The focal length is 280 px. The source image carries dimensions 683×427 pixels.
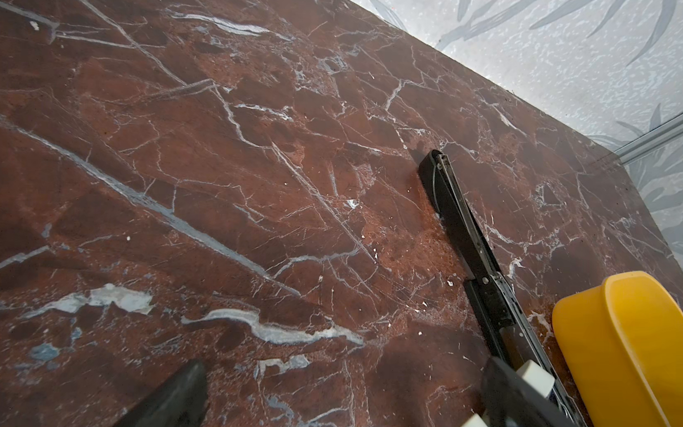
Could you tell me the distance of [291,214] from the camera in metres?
0.24

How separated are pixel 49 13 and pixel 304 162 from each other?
22.8 cm

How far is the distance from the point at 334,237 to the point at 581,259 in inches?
15.53

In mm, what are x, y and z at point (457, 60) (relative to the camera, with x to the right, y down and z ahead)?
(235, -288, 560)

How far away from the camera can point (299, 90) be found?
1.011ft

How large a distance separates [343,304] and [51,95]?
0.25 metres

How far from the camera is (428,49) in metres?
0.49

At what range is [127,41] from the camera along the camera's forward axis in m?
0.24

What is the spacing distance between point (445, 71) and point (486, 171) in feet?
0.63

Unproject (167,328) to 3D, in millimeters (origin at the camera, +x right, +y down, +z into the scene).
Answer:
(-105, 65, 169)

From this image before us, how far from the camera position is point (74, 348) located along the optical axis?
0.488 feet

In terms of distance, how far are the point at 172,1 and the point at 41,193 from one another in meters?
0.22

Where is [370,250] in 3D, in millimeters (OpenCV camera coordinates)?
(27, 32, 255)

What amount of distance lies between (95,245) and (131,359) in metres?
0.07

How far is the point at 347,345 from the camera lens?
209 millimetres

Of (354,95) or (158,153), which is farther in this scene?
(354,95)

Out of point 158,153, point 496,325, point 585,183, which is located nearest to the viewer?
point 158,153

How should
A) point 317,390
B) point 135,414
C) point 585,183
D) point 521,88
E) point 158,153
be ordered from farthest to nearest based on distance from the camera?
point 521,88 → point 585,183 → point 158,153 → point 317,390 → point 135,414

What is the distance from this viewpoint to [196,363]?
0.296 feet

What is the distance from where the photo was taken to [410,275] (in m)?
0.26

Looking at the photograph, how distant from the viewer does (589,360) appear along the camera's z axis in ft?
0.88

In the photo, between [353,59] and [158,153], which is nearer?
[158,153]

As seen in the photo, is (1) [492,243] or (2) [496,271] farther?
(1) [492,243]
